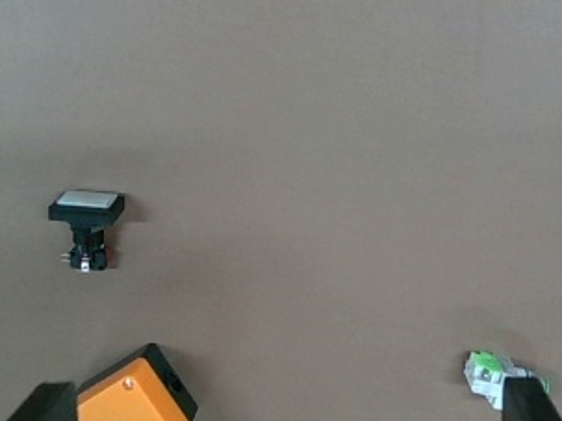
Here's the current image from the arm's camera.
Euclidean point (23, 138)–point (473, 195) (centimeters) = 36.4
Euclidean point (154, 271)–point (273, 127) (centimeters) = 15.5
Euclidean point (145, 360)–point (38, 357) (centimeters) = 10.5
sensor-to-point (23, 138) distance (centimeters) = 59.1
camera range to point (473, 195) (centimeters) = 57.0
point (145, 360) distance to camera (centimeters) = 59.0
